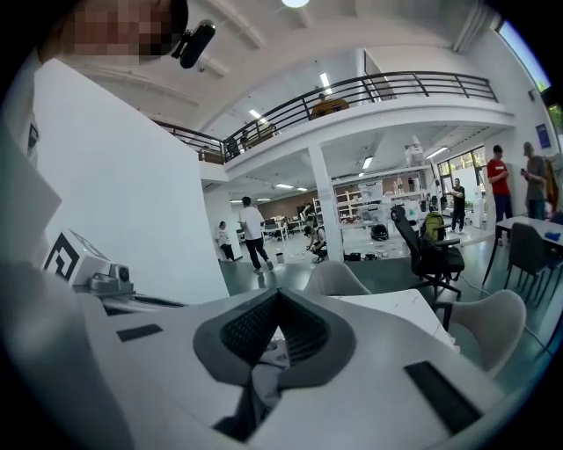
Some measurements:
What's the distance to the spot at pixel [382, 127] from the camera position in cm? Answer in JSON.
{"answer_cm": 170.6}

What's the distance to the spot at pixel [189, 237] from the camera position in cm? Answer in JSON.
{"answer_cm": 102.6}

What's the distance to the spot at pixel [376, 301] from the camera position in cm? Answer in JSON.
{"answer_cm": 49.4}

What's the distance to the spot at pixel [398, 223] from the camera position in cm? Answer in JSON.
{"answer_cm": 114.7}

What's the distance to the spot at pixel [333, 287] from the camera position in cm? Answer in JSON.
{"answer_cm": 91.3}

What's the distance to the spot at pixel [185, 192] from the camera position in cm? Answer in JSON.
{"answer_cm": 105.3}

